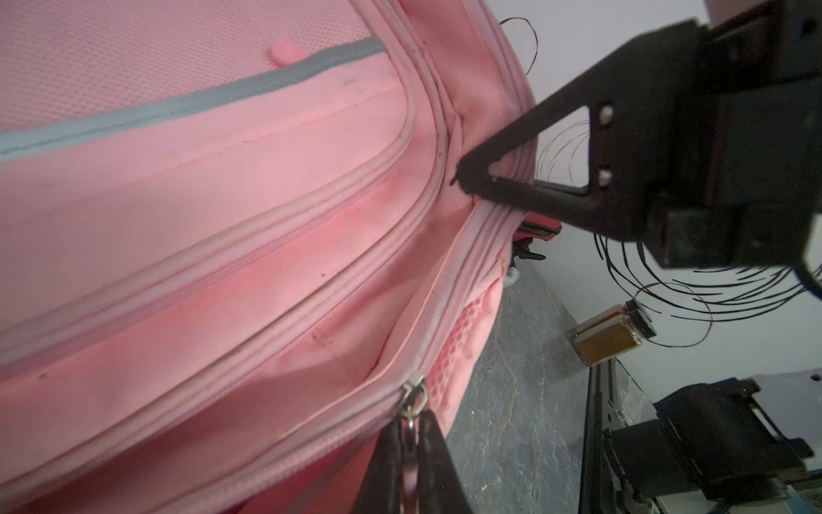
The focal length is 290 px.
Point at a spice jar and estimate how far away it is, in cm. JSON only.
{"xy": [613, 339], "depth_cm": 43.5}
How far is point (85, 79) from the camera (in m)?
0.086
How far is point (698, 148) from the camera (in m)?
0.085
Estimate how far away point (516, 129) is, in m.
0.121
